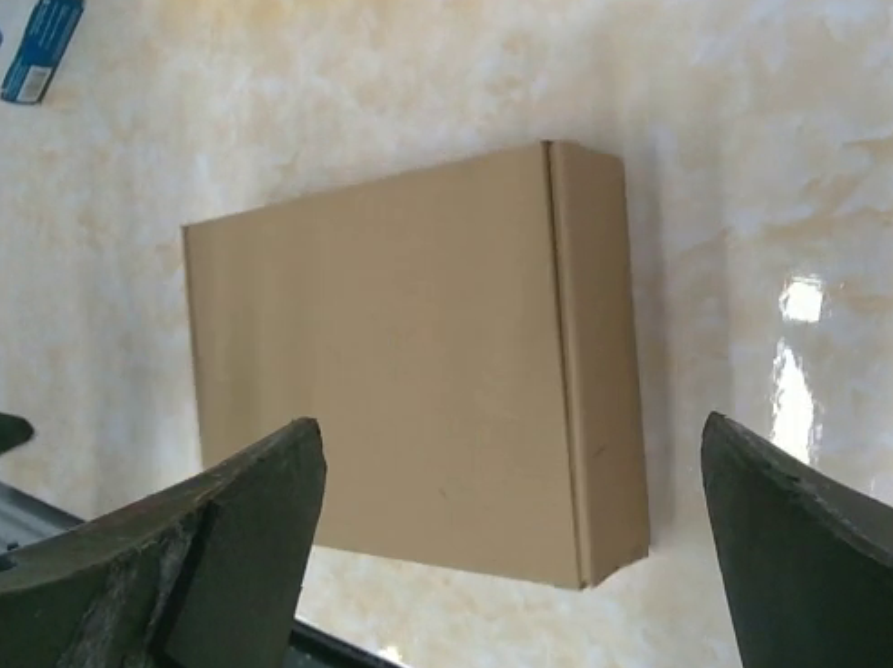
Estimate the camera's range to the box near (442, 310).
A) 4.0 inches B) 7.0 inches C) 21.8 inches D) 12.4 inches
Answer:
D
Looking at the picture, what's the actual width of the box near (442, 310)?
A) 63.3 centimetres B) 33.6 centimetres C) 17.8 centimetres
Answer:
C
